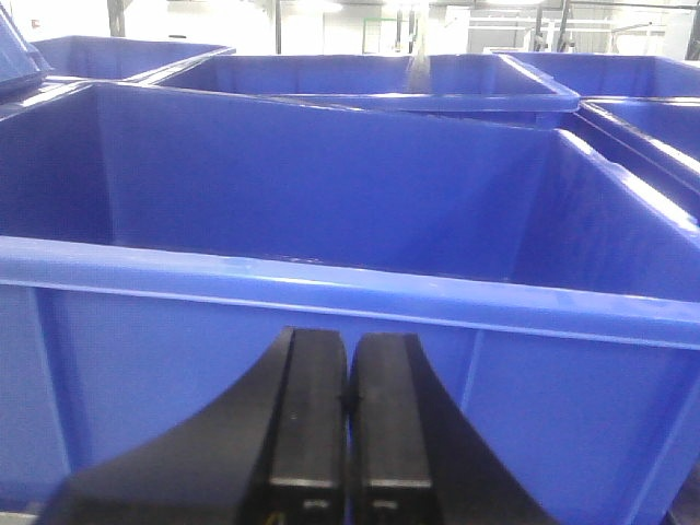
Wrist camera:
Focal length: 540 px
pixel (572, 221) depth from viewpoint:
44 centimeters
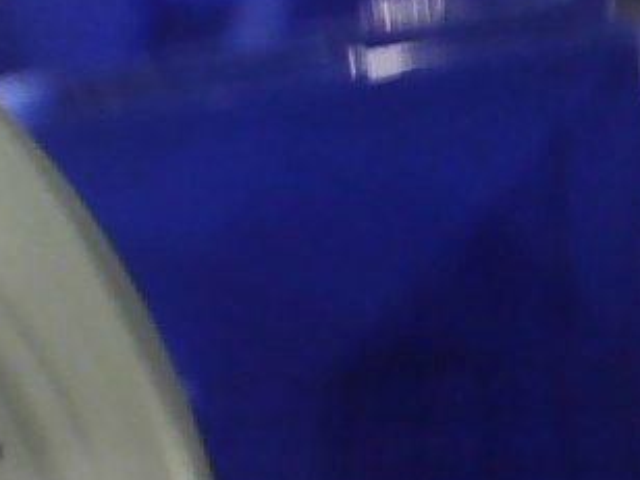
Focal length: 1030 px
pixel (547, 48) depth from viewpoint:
41 centimeters
